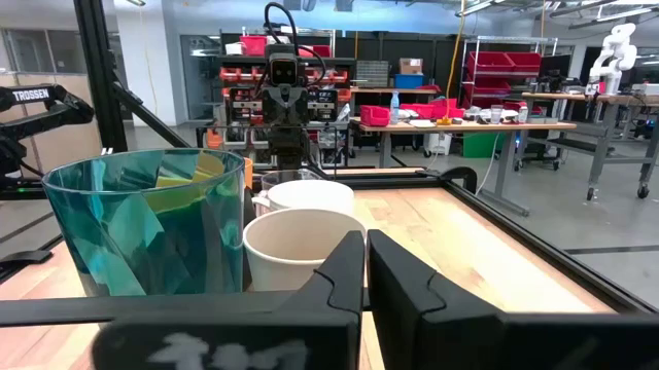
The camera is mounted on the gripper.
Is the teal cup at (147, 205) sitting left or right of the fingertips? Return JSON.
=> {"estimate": "left"}
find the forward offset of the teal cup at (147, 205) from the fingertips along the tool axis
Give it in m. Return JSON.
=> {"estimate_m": 0.038}
